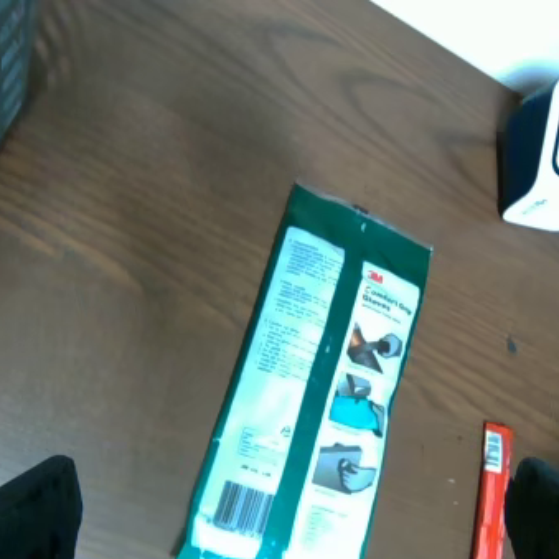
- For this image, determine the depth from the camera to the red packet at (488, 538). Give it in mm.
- 445 millimetres
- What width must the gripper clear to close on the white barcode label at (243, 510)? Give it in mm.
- 36 millimetres
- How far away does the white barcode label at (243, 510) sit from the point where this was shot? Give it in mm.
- 366 millimetres
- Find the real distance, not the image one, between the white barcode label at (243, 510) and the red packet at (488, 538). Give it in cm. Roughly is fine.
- 22 centimetres
